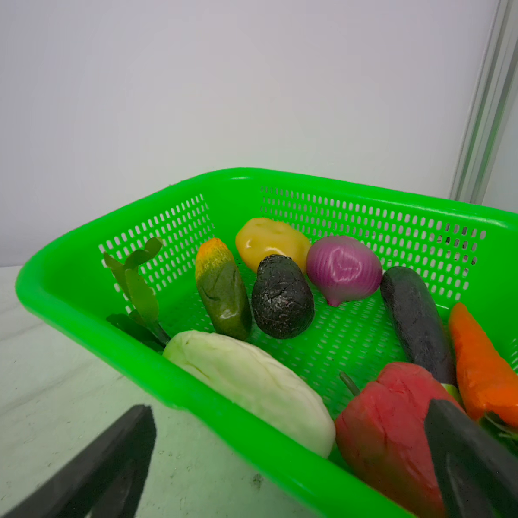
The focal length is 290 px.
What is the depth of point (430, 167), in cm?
42.0
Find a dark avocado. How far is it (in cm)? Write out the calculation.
Position in the image: (282, 294)
Opposite edges: (275, 254), (288, 338)
Span in pixels = sqrt((288 - 275)^2 + (338 - 254)^2) = 85 px
True span ≈ 7.4 cm
Distance = focal length * true span / span in pixels = 290 * 7.4 / 85 = 25.2 cm
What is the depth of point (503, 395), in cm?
16.7
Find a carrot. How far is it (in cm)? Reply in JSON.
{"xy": [495, 391], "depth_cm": 17.0}
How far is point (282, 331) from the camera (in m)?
0.246
